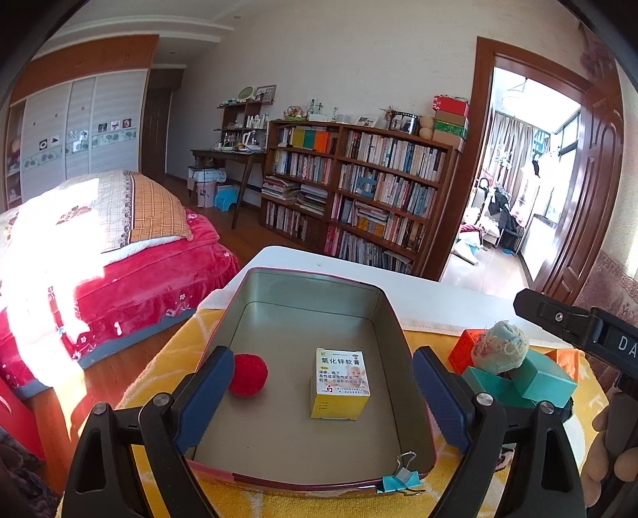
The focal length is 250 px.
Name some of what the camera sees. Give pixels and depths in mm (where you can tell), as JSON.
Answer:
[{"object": "teal box", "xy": [544, 378]}, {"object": "bed", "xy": [80, 255]}, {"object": "red metal tin", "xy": [302, 279], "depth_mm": 318}, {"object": "yellow towel", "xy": [167, 358], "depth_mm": 218}, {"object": "pale blue knitted ball", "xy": [499, 347], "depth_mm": 182}, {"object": "yellow medicine box", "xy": [339, 383], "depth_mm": 189}]

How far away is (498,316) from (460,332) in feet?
0.553

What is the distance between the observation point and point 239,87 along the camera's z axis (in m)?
2.233

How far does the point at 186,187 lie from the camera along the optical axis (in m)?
3.345

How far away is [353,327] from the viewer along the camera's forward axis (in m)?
0.325

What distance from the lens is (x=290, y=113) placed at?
6.116 ft

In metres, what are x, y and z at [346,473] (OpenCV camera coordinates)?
(0.020, 0.159, 0.157)

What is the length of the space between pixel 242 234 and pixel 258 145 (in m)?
0.943

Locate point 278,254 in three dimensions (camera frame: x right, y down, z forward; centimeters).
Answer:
(-9.4, -5.6, 51.1)

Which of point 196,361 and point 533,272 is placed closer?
point 196,361

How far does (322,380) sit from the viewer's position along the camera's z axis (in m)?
0.189

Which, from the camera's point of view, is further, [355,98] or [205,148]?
[205,148]

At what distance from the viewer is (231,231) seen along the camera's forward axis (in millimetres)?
2219

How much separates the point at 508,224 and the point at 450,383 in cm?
480.0

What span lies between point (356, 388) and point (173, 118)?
5662 millimetres

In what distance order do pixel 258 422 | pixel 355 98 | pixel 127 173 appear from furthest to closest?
pixel 355 98 → pixel 127 173 → pixel 258 422

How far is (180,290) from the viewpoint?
3.407 ft

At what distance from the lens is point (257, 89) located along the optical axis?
81.73 inches
